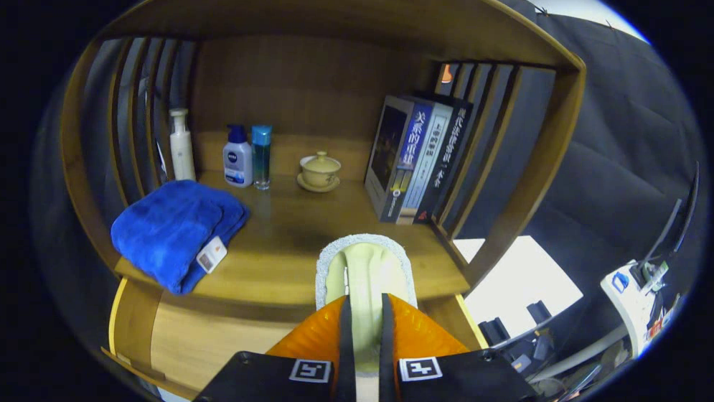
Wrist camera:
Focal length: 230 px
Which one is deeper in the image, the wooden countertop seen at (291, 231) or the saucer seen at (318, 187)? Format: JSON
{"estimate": "saucer"}
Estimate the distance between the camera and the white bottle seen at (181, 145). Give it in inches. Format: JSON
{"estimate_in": 14.2}
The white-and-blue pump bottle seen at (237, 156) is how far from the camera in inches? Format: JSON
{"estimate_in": 16.6}
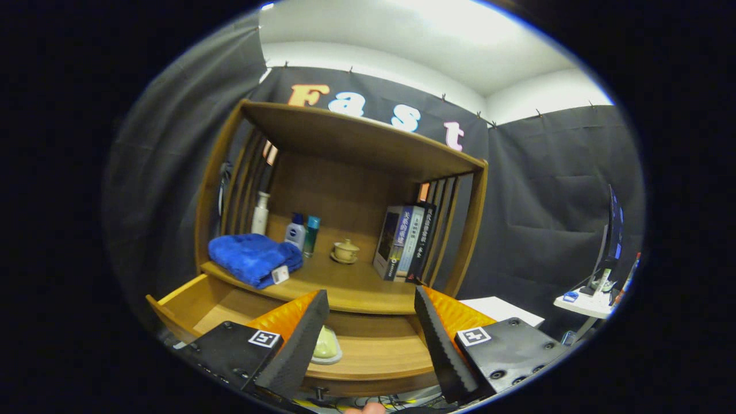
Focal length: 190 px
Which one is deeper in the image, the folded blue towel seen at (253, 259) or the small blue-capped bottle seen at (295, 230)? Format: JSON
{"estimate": "small blue-capped bottle"}
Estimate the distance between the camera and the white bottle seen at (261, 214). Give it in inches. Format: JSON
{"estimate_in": 20.7}
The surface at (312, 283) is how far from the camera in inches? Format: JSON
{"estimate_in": 15.5}
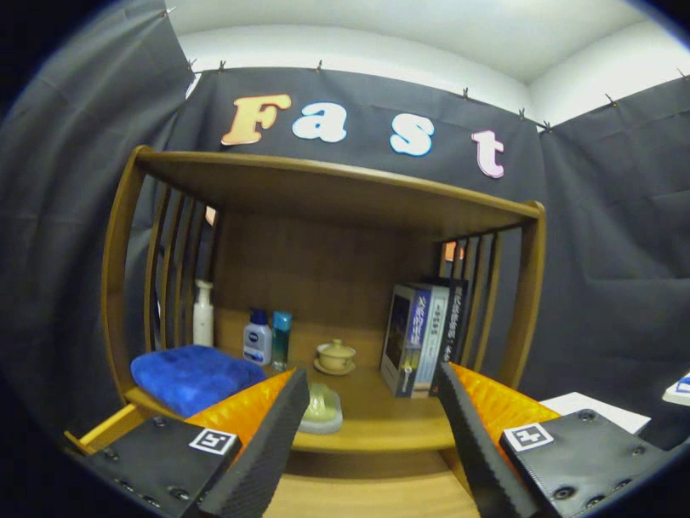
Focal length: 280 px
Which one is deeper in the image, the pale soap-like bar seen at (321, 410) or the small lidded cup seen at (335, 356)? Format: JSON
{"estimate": "small lidded cup"}
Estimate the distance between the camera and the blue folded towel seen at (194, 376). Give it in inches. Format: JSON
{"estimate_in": 13.0}
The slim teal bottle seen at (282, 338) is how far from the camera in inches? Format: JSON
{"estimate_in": 22.4}
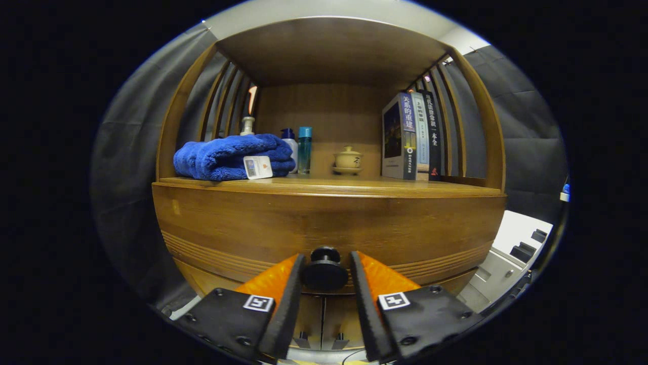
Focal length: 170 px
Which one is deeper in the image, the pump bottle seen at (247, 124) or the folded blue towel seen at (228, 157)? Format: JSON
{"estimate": "pump bottle"}
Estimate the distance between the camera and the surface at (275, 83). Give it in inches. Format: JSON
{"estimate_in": 18.6}
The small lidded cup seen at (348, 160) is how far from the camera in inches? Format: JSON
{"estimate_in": 17.3}
